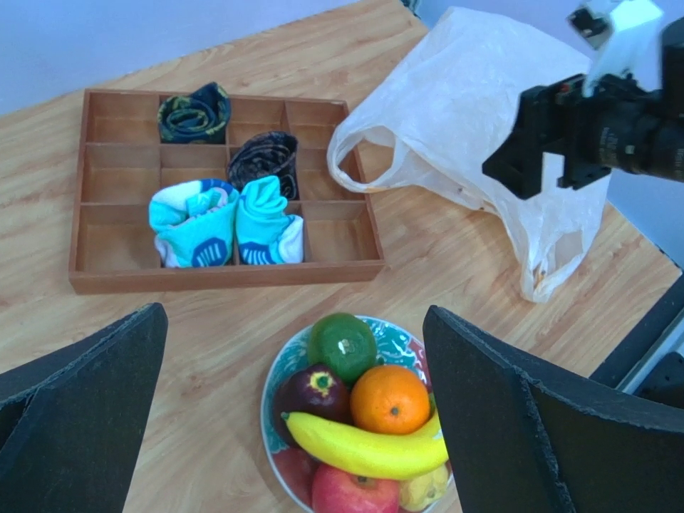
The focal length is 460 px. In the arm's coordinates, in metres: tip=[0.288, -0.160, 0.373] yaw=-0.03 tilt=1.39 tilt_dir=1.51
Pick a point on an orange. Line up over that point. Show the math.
Orange: at (390, 396)
Going straight down, the gripper lands at: (231, 455)
Error right in the image ≈ 0.136 m
Error up in the image ≈ 0.043 m
Image right, in the arm's axes = (cos(yaw), sin(yaw)) = (cos(-0.03), sin(-0.03)) = (1.000, -0.030)
Image up, in the arm's axes = (-sin(yaw), cos(yaw)) = (0.030, 1.000)
Move = error right × image right + error up × image up = 0.136 × (1.000, -0.030) + 0.043 × (0.030, 1.000) = (0.137, 0.039) m
New position = tip + move = (0.288, -0.160) + (0.137, 0.039) = (0.425, -0.121) m
Distance to move = √(0.137² + 0.039²) = 0.142 m
Lined up before moving (within 0.02 m)? 0.142 ≥ 0.02, so no
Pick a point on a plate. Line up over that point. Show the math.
Plate: at (402, 351)
Going straight down, the gripper lands at: (231, 455)
Error right in the image ≈ 0.185 m
Error up in the image ≈ 0.114 m
Image right, in the arm's axes = (cos(yaw), sin(yaw)) = (cos(-0.03), sin(-0.03)) = (1.000, -0.030)
Image up, in the arm's axes = (-sin(yaw), cos(yaw)) = (0.030, 1.000)
Move = error right × image right + error up × image up = 0.185 × (1.000, -0.030) + 0.114 × (0.030, 1.000) = (0.188, 0.108) m
New position = tip + move = (0.288, -0.160) + (0.188, 0.108) = (0.476, -0.052) m
Distance to move = √(0.188² + 0.108²) = 0.217 m
Lined up before moving (within 0.02 m)? 0.217 ≥ 0.02, so no
